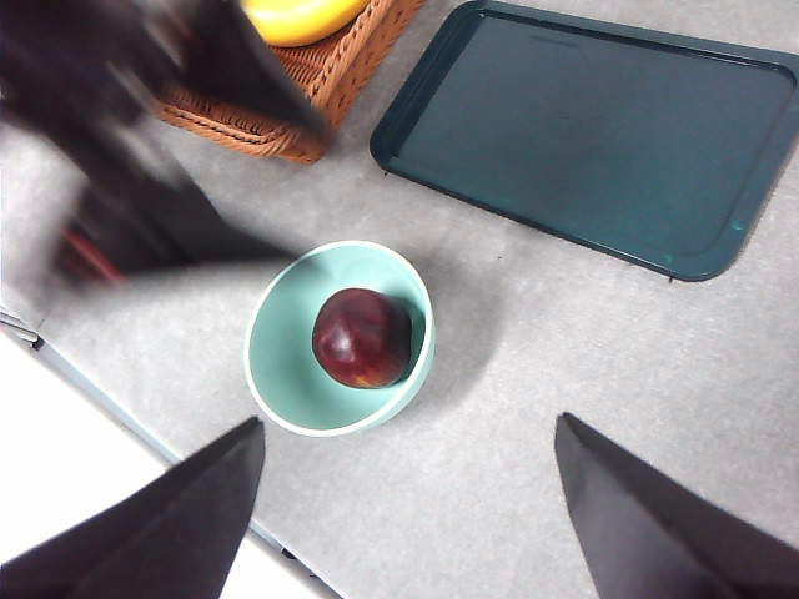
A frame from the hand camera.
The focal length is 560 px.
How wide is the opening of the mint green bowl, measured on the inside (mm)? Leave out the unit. 103
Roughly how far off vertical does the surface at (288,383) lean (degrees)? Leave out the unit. 18
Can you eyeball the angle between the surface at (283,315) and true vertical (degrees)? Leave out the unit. 11
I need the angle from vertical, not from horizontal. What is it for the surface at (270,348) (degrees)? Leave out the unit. 15
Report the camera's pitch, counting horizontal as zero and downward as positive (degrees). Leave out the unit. 60
